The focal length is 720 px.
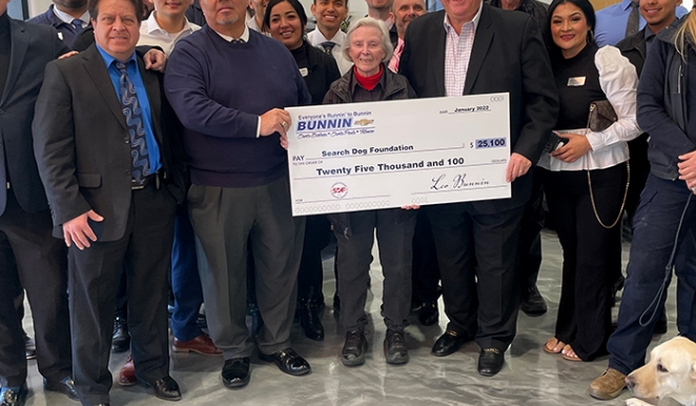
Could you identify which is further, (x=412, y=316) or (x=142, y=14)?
(x=412, y=316)

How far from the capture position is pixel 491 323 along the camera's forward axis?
3.31m

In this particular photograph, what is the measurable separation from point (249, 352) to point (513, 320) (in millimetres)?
1230

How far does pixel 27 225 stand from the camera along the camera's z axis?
2.92 m

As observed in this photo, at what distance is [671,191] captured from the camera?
2847 millimetres

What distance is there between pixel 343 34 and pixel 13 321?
7.86 ft

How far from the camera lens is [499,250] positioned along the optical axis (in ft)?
10.7

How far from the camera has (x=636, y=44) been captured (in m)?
3.36

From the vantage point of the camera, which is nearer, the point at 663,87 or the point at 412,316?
the point at 663,87

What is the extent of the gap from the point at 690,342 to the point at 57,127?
2368 millimetres

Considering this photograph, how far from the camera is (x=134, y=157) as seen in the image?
287 centimetres

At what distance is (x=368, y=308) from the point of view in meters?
4.21

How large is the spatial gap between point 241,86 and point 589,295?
5.92 feet

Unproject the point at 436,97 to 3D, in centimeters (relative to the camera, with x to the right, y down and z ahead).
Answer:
(39, -46, 315)

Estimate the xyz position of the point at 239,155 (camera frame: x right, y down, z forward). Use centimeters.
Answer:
(-45, -20, 306)

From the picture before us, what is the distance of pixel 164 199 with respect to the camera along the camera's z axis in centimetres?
298

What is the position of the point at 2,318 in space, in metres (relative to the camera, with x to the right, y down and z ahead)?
(-1.42, 0.47, 3.02)

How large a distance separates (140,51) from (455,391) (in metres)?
1.95

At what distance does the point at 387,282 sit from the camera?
3.43 metres

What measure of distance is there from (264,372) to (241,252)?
60cm

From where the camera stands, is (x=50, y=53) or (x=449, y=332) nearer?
(x=50, y=53)
